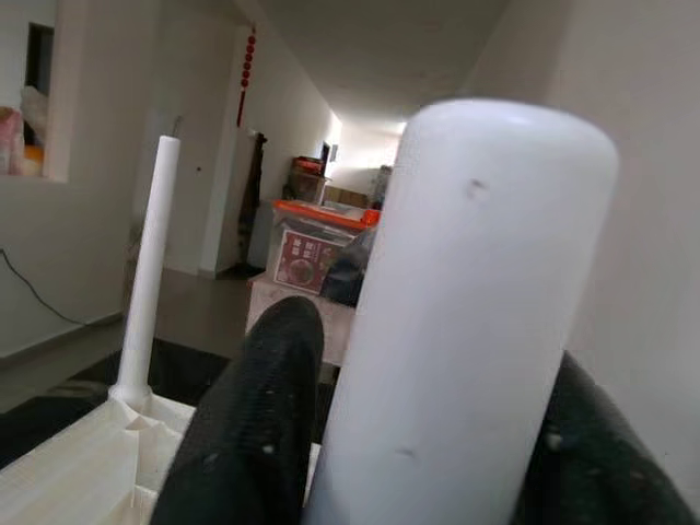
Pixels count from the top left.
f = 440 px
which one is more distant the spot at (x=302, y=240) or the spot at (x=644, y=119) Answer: spot at (x=302, y=240)
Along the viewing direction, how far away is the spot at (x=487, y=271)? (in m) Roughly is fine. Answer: 0.06
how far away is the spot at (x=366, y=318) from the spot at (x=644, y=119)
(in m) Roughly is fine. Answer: 0.94
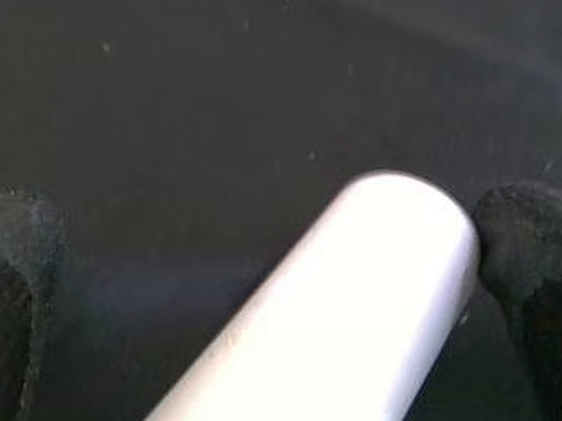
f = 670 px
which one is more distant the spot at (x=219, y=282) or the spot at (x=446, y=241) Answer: spot at (x=219, y=282)
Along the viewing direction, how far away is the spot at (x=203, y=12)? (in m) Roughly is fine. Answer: 0.17
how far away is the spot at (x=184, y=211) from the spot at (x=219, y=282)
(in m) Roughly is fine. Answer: 0.02
